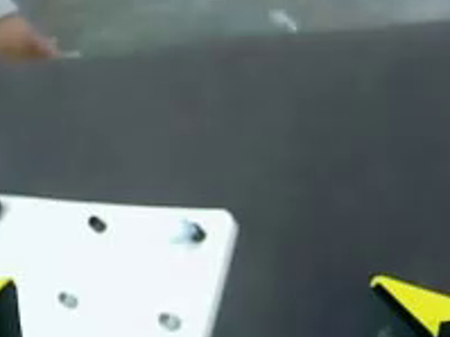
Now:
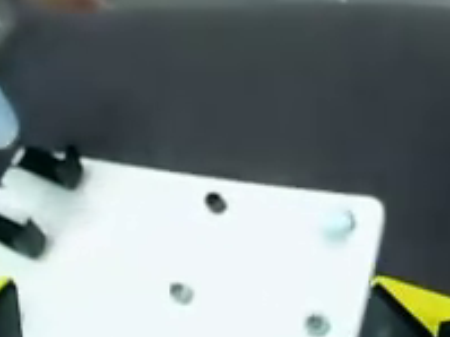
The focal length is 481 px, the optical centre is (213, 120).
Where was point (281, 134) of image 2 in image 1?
[158, 162]
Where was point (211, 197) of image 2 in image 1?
[92, 220]
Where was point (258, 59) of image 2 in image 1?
[146, 97]
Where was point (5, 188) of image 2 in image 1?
out of view
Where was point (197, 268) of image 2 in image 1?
[84, 280]
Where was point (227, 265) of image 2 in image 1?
[105, 277]
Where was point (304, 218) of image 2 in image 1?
[167, 233]
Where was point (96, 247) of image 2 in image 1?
[10, 269]
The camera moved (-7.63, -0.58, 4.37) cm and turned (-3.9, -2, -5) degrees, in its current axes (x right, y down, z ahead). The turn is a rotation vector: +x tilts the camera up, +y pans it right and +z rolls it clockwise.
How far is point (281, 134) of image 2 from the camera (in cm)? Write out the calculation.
Match in image 1: (158, 162)
Lens distortion: small
Corrected for the turn = (158, 162) rotated by (3.9, 2, 5) degrees = (173, 125)
Shift in x = 173 − 281 = -108 px
Pixels from centre = 173 − 213 = -40 px
Depth = (focal length × move right − pixels from centre × move ahead) / shift = (481 × (-7.63) − (-40) × 4.37) / (-108) = (-3670.03 − (-174.8)) / (-108) = -3495.23 / (-108) = 32.4 cm
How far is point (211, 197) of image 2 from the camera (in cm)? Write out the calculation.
Match in image 1: (92, 220)
Lens distortion: small
Corrected for the turn = (92, 220) rotated by (3.9, 2, 5) degrees = (104, 176)
Shift in x = 104 − 211 = -107 px
Pixels from centre = 104 − 213 = -109 px
Depth = (focal length × move right − pixels from centre × move ahead) / shift = (481 × (-7.63) − (-109) × 4.37) / (-107) = (-3670.03 − (-476.33)) / (-107) = -3193.7 / (-107) = 29.8 cm
